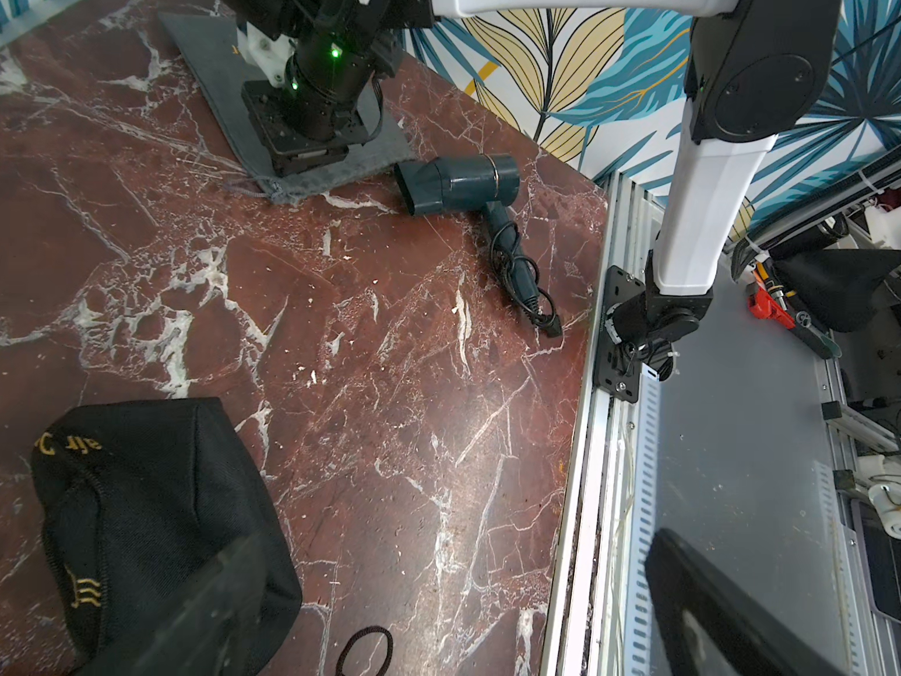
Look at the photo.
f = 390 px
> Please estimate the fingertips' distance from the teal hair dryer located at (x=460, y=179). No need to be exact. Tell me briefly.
About 0.44m from the teal hair dryer located at (x=460, y=179).
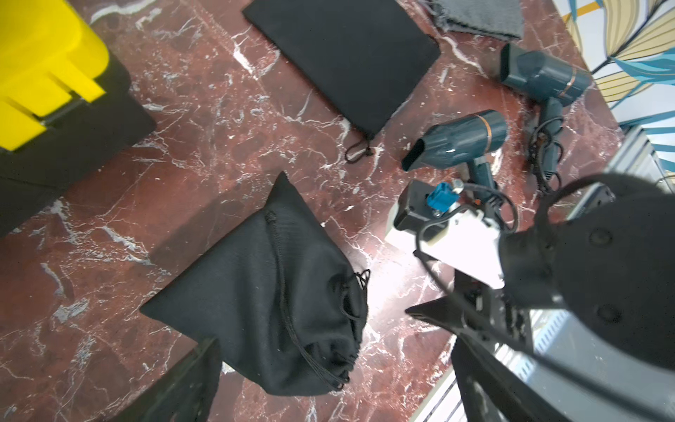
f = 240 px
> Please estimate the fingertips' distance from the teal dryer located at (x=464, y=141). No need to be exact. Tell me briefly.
About 0.35m from the teal dryer located at (x=464, y=141).
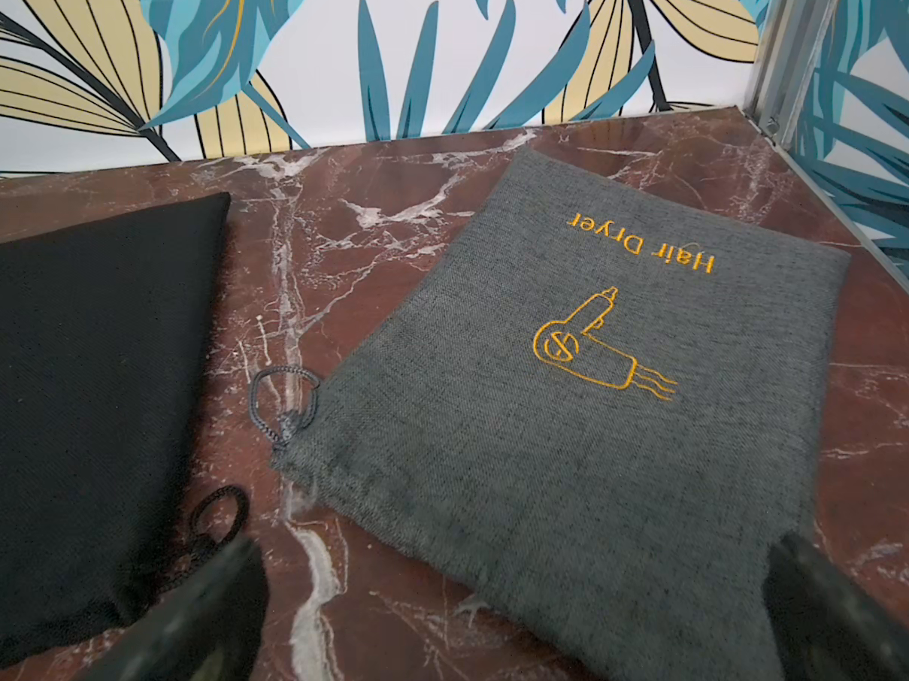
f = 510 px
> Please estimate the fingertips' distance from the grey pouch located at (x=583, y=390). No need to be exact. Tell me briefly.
About 0.15m from the grey pouch located at (x=583, y=390).
